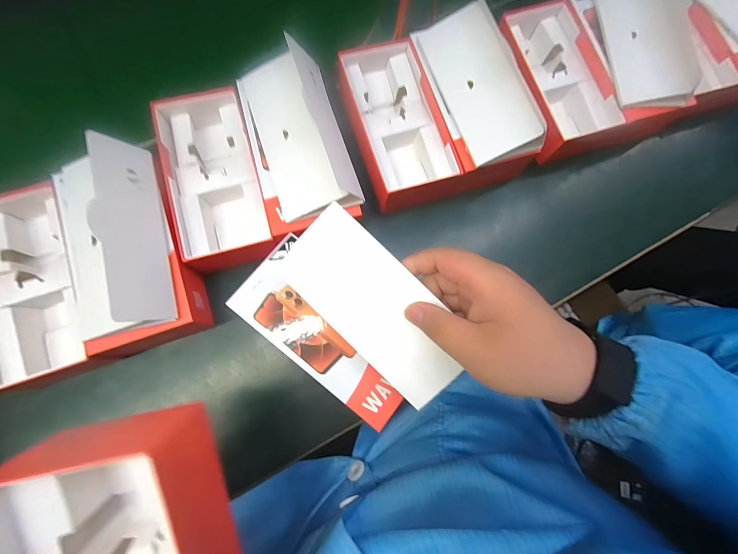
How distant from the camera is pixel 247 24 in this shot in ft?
3.579

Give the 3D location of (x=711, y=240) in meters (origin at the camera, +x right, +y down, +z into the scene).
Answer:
(0.743, -0.080, 0.721)

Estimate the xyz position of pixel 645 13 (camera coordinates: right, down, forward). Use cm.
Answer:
(32.2, -30.6, 38.8)

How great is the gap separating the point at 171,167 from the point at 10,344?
222mm

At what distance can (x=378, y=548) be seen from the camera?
0.696 ft

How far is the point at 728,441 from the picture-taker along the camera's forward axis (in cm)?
20.0

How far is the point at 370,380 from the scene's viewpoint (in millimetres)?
299

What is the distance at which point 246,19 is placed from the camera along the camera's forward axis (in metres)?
1.080

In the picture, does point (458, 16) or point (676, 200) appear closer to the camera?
point (458, 16)

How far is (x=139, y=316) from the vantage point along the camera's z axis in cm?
27.3

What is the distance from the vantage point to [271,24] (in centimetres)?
103.6

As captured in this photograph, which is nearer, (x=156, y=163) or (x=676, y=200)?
(x=156, y=163)

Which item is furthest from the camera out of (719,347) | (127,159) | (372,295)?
(719,347)

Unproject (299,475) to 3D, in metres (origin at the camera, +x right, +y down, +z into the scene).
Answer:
(-0.076, 0.219, 0.367)

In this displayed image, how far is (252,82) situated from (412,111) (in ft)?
0.580

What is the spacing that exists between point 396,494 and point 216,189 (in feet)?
1.122

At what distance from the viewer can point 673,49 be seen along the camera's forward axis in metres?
0.378

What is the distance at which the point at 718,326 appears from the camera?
477mm

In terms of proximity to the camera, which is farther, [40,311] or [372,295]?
[40,311]

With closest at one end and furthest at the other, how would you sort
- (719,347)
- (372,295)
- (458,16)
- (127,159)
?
(372,295), (127,159), (458,16), (719,347)

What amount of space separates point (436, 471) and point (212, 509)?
18.0 centimetres

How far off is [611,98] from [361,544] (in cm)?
51.4

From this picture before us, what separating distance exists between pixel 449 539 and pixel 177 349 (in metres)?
0.305
